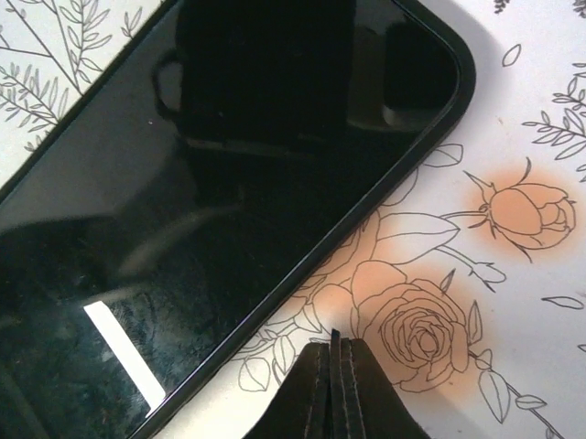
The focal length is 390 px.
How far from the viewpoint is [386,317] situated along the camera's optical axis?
0.095m

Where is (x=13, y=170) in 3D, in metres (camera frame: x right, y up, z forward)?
(-0.086, 0.015, 0.129)

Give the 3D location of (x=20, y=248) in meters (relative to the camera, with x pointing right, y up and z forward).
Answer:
(-0.078, -0.008, 0.121)

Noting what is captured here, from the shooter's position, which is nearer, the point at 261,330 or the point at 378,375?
the point at 378,375

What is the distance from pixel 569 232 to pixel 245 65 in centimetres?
9.0

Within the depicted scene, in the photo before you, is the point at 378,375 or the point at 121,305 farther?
the point at 121,305

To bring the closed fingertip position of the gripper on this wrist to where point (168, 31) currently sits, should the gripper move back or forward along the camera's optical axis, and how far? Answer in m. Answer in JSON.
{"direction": "forward", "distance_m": 0.019}

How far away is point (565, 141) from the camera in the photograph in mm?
87

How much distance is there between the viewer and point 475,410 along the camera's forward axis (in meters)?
0.087

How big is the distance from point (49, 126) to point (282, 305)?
91mm

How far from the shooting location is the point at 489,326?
8.8 centimetres

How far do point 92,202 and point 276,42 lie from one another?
67 mm

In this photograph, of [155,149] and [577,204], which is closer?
[577,204]

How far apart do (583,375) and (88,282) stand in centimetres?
12.7

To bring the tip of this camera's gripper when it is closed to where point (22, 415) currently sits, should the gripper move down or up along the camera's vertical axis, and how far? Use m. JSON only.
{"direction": "down", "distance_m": 0.020}

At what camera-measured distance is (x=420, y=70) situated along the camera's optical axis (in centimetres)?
9.2

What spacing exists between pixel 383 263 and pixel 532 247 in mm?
35

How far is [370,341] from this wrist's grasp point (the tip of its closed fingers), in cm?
0.9

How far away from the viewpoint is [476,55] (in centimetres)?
9.4

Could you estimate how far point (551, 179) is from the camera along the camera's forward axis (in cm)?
8.7

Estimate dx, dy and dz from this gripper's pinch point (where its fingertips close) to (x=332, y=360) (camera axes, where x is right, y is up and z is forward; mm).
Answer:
(-2, 2, -5)

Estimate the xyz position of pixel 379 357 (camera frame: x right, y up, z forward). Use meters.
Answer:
(0.021, -0.034, 0.095)

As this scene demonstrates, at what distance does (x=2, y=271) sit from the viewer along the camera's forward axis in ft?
0.401

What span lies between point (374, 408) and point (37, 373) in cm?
10.2

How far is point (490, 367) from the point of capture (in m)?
0.087
